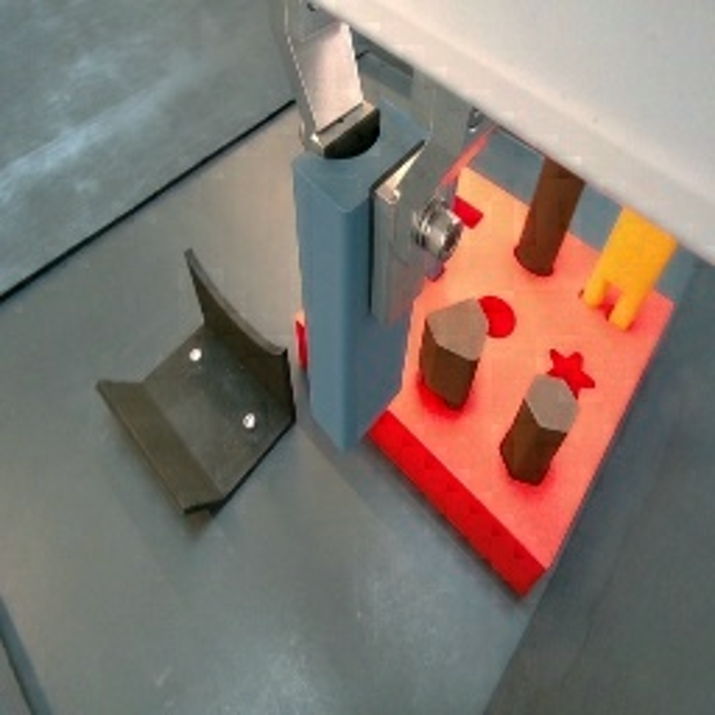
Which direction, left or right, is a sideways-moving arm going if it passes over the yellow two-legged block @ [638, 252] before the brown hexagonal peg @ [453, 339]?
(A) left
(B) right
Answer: A
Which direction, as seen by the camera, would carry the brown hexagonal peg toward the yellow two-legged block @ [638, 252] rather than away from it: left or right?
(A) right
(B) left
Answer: A
